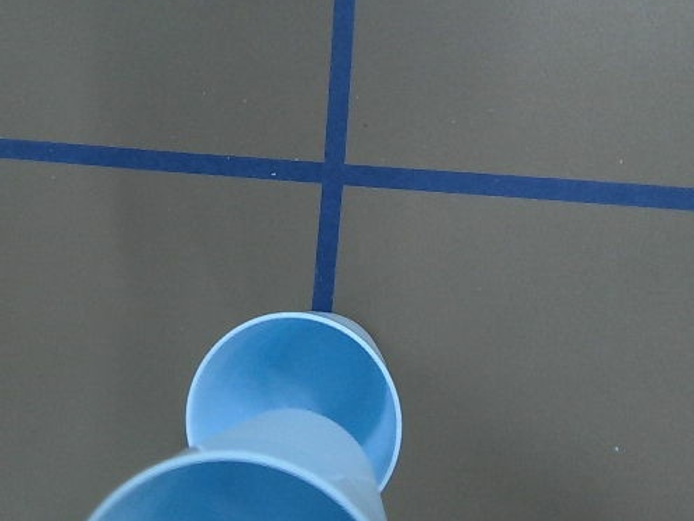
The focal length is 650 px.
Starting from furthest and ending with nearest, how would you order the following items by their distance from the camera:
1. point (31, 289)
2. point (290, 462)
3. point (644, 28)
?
1. point (31, 289)
2. point (644, 28)
3. point (290, 462)

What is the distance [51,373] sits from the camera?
0.312 metres

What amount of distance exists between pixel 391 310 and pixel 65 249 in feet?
0.524

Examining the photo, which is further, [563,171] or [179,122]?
[179,122]

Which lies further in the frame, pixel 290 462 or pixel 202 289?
pixel 202 289

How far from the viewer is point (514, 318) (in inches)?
11.26

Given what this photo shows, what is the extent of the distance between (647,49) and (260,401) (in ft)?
0.752

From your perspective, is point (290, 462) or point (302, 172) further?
point (302, 172)

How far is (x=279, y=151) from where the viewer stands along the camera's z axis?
298 mm

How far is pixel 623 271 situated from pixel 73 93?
0.268 metres

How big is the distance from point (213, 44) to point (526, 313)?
19.0 cm

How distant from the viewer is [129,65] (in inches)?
12.02

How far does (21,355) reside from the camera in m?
0.314

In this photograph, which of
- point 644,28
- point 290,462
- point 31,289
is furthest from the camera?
point 31,289

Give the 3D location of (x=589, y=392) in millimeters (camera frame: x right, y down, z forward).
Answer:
(105, 57, 283)

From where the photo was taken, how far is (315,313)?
291mm

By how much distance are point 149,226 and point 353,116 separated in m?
0.109

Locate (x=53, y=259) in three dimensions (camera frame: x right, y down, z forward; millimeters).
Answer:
(-142, 0, 311)

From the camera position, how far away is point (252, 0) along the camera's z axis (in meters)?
0.298

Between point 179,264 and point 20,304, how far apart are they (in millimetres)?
84

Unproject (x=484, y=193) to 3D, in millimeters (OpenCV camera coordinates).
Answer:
(61, -29, 286)

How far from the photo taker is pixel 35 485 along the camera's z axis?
1.031 ft

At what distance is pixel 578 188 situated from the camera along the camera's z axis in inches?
11.08
